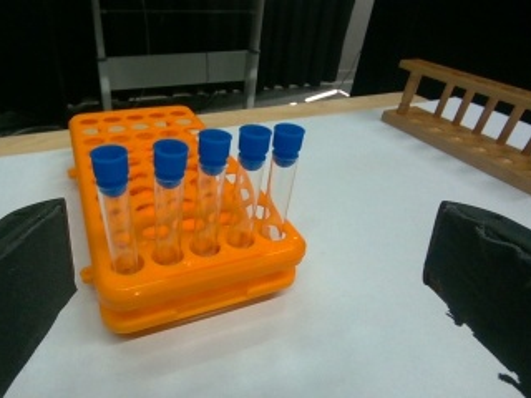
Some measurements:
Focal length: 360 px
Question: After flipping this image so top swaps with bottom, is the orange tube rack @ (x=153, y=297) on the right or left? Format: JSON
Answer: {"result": "left"}

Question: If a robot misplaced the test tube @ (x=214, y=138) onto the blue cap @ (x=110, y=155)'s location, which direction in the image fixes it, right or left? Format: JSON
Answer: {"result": "right"}

